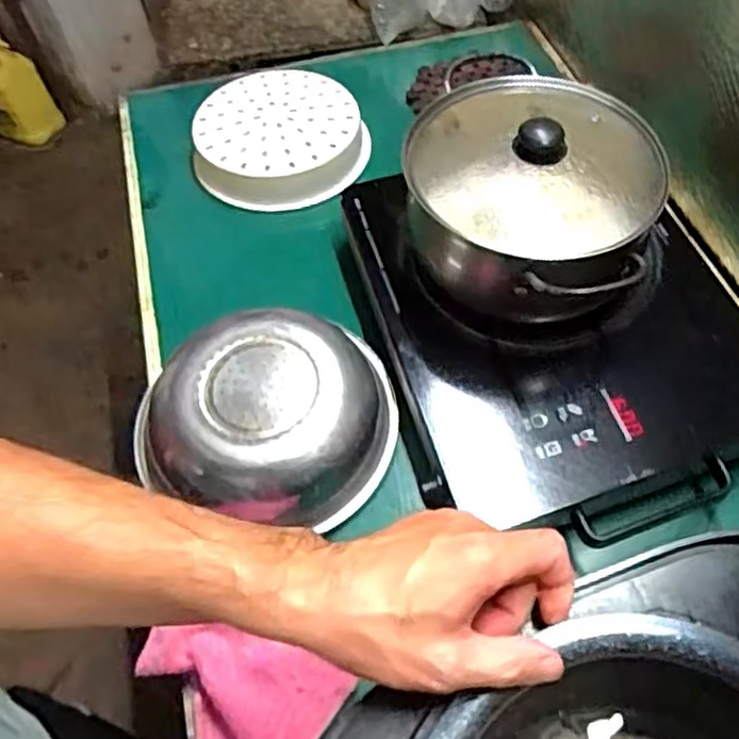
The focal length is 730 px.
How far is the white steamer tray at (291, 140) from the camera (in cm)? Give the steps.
Edges: (191, 142), (371, 143)
True size ≈ 21.7 cm
Size in the image = √((371 - 191)² + (143 - 142)²) = 180 px
Depth = focal length · true size / size in the image = 730 · 21.7 / 180 = 88.0 cm
